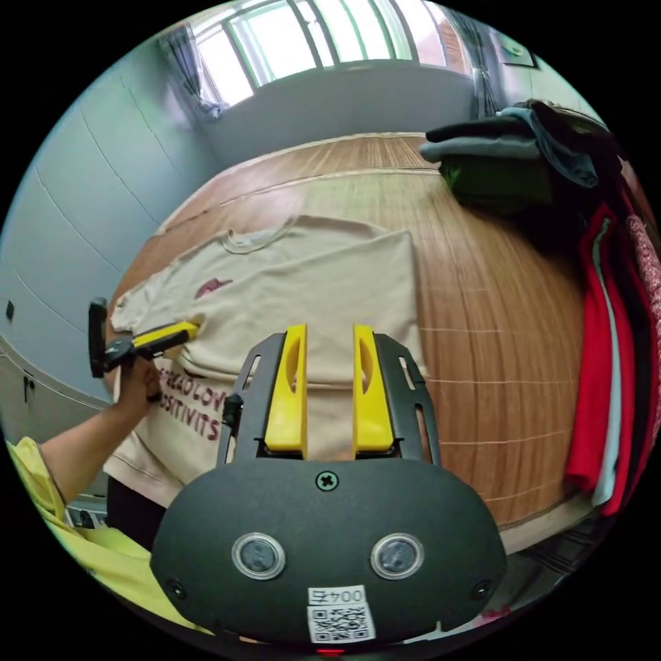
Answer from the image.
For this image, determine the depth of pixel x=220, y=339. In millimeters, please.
Estimated at 318 millimeters.
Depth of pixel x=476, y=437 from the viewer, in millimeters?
Looks like 193 millimeters.
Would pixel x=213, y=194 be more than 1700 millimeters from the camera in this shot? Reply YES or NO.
NO
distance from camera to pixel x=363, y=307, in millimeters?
I'd say 304 millimeters.
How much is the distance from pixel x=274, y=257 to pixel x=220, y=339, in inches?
Roughly 8.7 inches.
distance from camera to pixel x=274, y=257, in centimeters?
Around 41.4 centimeters.
